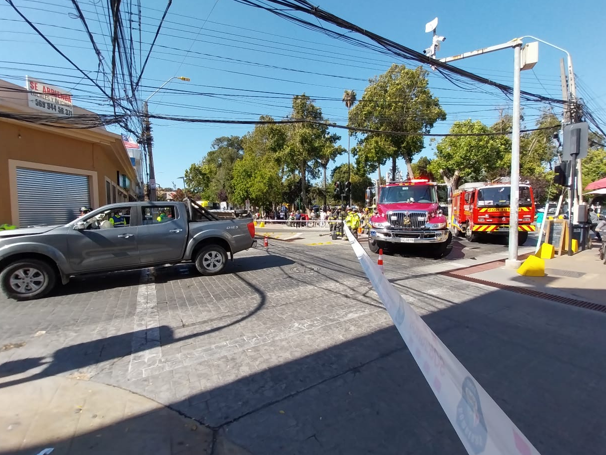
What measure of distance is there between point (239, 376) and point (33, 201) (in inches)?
459

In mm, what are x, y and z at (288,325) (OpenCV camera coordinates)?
(-207, 1374, 4548)

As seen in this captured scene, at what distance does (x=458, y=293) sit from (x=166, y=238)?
6.04 metres

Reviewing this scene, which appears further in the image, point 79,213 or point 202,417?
point 79,213

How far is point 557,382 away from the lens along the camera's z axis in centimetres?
318

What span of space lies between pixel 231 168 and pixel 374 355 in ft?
151

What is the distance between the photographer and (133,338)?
163 inches

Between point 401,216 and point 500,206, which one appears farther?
point 500,206

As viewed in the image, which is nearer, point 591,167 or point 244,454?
point 244,454

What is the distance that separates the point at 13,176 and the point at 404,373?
500 inches

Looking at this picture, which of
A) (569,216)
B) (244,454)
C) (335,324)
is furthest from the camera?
(569,216)

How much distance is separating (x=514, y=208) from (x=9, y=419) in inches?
404

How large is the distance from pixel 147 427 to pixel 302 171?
1196 inches

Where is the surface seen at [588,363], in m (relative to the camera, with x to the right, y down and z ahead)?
(3.13, 1.49, 3.58)

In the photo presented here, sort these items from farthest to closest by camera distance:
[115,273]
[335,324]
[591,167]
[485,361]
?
[591,167], [115,273], [335,324], [485,361]

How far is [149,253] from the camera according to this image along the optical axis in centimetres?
667

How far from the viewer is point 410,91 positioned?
24.7 meters

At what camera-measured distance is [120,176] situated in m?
20.3

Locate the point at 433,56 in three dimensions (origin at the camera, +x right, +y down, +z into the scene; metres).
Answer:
(3.81, -5.01, 9.55)

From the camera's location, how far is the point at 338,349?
3.80 meters

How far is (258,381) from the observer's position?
10.3 feet

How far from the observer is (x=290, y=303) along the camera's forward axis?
5.54 meters

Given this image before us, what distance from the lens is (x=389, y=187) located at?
11209mm
